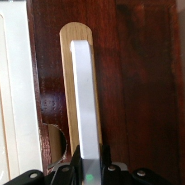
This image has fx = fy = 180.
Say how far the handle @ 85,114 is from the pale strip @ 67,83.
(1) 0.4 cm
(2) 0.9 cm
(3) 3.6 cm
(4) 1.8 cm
(3)
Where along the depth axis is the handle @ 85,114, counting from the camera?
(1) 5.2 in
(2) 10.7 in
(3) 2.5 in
(1)
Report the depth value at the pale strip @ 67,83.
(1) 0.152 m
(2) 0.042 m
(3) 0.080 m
(1)
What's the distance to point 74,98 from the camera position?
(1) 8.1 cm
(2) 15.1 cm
(2)
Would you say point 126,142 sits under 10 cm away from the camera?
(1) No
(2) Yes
(1)
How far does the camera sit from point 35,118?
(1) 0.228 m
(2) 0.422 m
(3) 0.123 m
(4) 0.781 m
(1)
